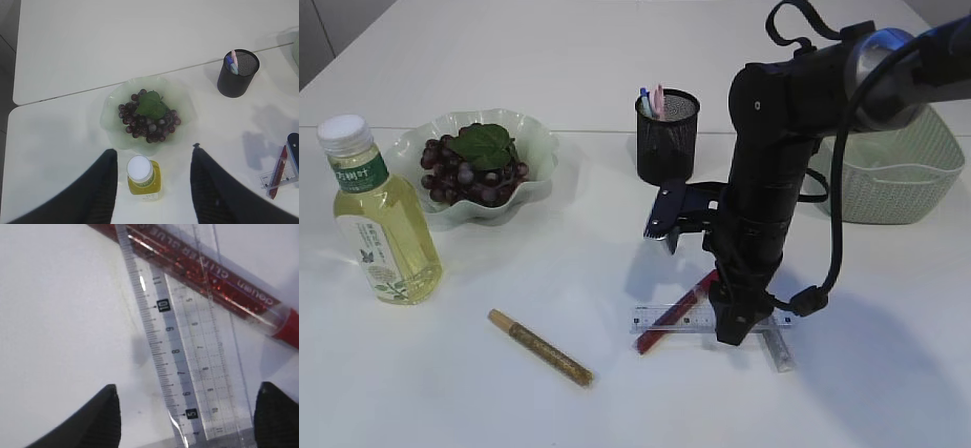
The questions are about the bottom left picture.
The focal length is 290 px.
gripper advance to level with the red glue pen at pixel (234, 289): 1 cm
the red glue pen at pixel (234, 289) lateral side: right
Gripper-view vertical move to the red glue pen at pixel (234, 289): up
